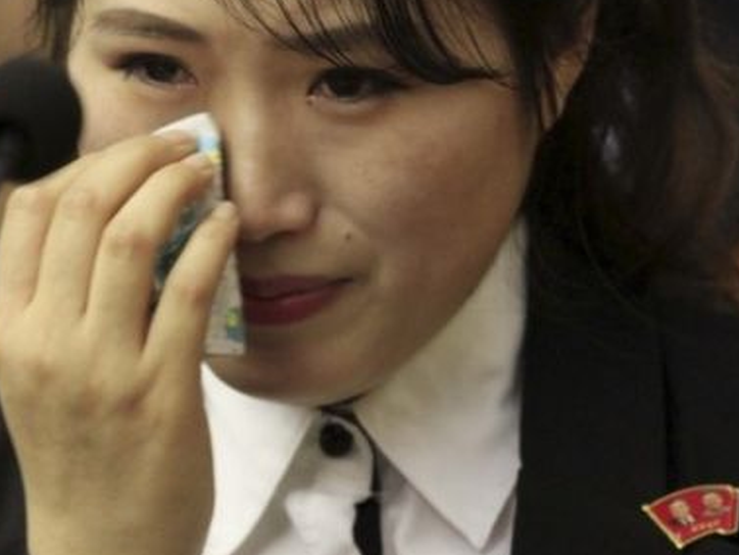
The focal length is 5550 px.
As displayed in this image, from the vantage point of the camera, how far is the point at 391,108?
12.3 feet

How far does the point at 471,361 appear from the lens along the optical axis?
414 cm

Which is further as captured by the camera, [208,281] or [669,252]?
[669,252]

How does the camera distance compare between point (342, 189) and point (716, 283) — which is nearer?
point (342, 189)

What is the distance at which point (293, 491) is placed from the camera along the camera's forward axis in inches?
161

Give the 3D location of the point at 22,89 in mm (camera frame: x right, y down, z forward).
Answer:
(-214, -116, 3411)

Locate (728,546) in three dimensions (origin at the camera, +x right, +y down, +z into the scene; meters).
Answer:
(0.25, 0.19, 3.91)

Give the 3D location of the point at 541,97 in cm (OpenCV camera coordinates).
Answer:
(12, -13, 394)

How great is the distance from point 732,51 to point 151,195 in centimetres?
127

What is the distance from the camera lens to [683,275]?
4431 mm

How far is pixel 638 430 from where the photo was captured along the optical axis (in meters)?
4.10

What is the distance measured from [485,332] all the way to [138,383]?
1.82 ft

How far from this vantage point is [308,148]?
371 centimetres

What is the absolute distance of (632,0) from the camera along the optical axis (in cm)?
433

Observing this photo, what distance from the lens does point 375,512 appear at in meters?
4.06

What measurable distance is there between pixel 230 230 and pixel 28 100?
0.86ft

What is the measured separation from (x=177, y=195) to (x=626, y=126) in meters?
0.89

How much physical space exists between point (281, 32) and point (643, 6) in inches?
29.9

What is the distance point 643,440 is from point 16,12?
3.32m

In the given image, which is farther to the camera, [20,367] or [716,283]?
[716,283]

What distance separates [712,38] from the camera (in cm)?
469
